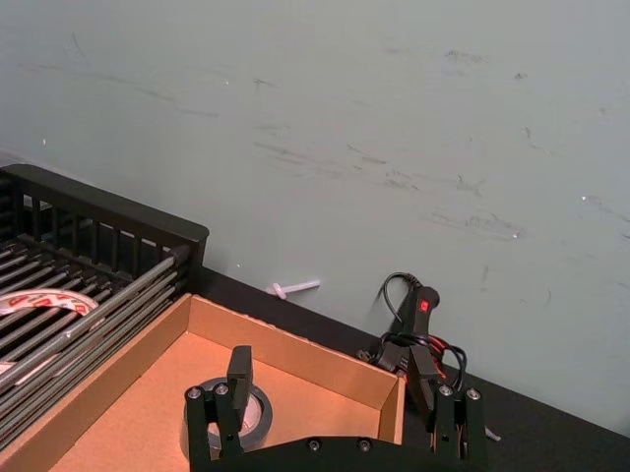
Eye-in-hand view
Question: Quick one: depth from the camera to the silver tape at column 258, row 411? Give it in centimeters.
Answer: 28.0 cm

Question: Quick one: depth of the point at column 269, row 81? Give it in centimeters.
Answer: 38.0 cm

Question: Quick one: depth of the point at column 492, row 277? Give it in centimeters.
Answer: 38.0 cm

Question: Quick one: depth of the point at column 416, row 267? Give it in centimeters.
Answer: 39.8 cm

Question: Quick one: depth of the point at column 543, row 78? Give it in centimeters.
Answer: 31.5 cm

